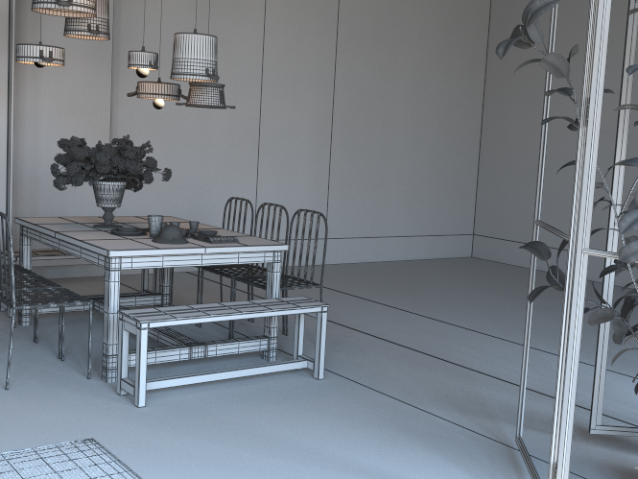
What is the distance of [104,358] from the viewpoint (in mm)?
5084

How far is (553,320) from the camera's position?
7.60 m

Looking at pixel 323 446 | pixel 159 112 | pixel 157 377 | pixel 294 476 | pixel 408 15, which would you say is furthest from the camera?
pixel 408 15

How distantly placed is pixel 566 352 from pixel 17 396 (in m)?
3.01

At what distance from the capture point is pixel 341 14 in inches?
391

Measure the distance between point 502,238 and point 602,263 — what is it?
5.26 feet

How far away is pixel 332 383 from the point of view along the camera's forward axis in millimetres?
5273

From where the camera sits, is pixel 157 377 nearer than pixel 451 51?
Yes

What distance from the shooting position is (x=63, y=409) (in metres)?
4.56

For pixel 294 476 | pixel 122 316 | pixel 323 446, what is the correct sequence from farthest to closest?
pixel 122 316 → pixel 323 446 → pixel 294 476

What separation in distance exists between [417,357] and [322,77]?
15.7 ft

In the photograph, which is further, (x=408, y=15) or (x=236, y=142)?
(x=408, y=15)

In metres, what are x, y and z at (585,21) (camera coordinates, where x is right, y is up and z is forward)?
(3.21, 2.62, 10.08)

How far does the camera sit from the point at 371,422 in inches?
180

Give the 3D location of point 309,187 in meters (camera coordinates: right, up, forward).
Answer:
(-0.11, 0.61, 9.98)

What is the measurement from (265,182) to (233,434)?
18.3ft

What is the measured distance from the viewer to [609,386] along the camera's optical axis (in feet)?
18.1

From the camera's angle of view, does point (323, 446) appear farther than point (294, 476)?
Yes

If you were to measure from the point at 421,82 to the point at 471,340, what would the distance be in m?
5.00

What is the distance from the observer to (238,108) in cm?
930

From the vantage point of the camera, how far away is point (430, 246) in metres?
11.2

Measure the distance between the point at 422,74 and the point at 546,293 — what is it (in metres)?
3.39

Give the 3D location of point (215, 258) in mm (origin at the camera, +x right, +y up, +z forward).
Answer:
(-648, -120, 5378)
